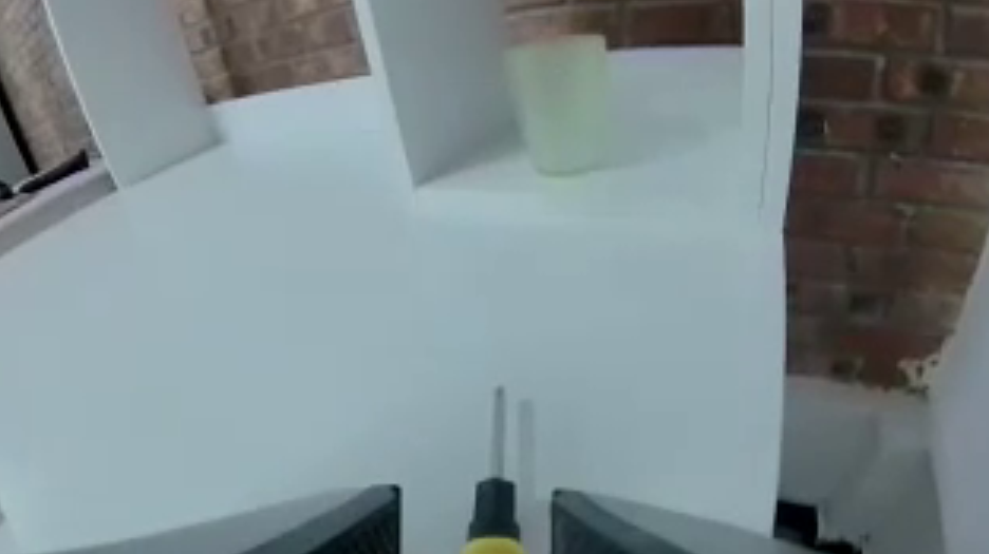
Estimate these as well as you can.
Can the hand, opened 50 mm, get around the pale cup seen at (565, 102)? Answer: No.
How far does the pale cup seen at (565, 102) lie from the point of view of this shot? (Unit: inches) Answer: 13.6 in from the camera.
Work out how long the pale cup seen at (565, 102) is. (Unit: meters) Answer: Roughly 0.104 m at its longest.
